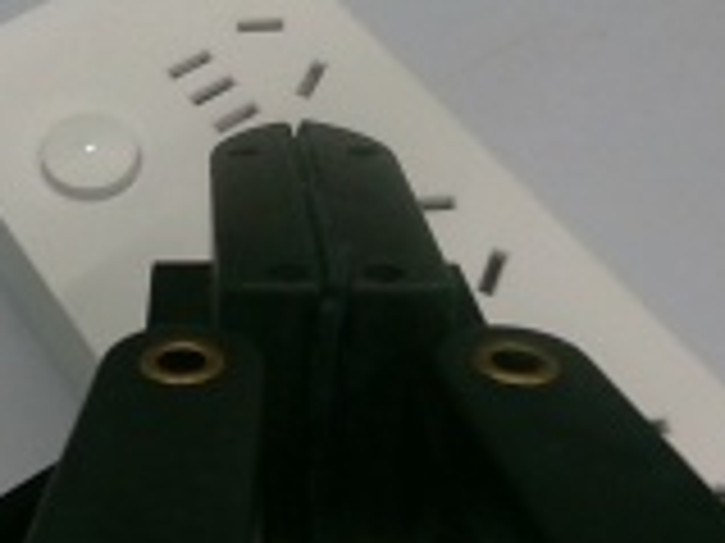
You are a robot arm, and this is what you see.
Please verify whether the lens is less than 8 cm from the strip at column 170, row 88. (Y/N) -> N
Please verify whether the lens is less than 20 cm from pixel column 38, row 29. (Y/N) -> Y
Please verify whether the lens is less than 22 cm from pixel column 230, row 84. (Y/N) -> Y
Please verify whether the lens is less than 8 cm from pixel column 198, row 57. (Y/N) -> N
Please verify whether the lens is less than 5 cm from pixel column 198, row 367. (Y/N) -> N
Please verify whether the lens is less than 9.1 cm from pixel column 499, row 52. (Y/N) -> N
